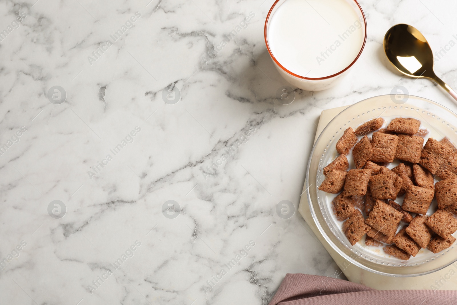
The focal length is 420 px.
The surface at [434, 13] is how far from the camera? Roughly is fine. approx. 38 centimeters
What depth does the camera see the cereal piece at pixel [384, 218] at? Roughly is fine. approx. 34 centimeters
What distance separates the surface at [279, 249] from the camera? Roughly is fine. approx. 38 centimeters
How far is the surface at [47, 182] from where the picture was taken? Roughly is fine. approx. 40 centimeters
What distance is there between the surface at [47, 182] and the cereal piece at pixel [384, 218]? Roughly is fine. approx. 31 centimeters
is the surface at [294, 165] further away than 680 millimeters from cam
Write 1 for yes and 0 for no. 0
